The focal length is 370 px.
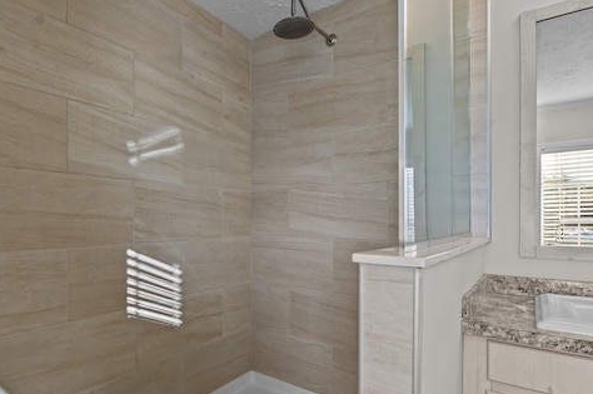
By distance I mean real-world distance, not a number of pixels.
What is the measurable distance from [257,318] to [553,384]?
1.69 metres

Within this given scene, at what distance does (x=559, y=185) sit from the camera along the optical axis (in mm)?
1756

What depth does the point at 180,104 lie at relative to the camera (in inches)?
80.2

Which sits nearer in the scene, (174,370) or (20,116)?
(20,116)

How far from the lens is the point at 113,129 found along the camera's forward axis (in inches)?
65.4

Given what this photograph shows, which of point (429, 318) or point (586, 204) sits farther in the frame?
point (586, 204)

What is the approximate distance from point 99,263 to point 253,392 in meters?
1.40

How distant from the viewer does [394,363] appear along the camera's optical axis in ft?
3.04

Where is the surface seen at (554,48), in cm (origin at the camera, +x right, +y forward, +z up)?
(113, 181, 65)

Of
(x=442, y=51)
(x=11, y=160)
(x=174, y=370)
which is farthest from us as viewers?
(x=174, y=370)

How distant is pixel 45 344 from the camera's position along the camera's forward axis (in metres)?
1.35

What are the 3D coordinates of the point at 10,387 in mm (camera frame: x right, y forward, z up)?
(-1070, 1227, -712)

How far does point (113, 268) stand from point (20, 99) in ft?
2.60

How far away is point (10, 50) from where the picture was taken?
130cm

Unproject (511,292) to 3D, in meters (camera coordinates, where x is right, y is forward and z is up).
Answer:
(0.98, 1.80, -0.45)

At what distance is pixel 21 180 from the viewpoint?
1.31 meters

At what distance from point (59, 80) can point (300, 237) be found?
1.53m

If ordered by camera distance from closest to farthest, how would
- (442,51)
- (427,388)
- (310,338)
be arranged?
(427,388) → (442,51) → (310,338)

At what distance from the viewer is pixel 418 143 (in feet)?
4.14

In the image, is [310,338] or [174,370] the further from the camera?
[310,338]

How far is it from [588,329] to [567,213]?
670 millimetres

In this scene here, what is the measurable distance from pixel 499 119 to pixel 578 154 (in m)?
0.35

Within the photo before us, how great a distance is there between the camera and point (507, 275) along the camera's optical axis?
185 centimetres
